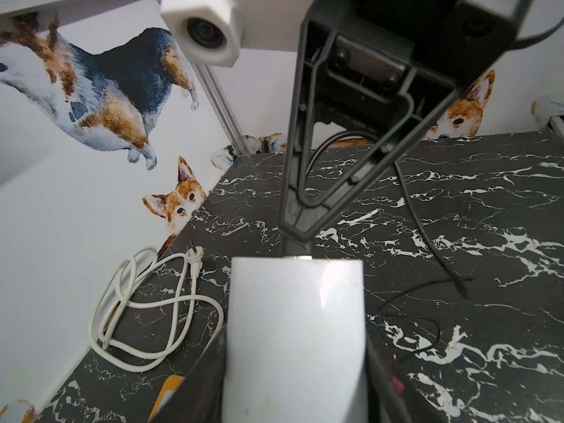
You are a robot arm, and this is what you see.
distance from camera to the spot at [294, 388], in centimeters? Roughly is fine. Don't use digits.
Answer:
seven centimetres
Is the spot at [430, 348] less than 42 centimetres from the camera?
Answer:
yes
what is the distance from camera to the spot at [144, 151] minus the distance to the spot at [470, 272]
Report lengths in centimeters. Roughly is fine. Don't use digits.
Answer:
twenty-five centimetres
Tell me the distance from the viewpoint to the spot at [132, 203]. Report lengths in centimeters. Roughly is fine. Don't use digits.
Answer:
fifty-one centimetres
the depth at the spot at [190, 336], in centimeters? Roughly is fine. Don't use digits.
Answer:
thirty-seven centimetres
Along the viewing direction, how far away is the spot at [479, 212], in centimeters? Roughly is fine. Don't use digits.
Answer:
thirty-three centimetres
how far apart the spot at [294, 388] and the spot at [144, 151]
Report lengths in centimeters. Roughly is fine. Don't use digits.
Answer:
fifty-eight centimetres
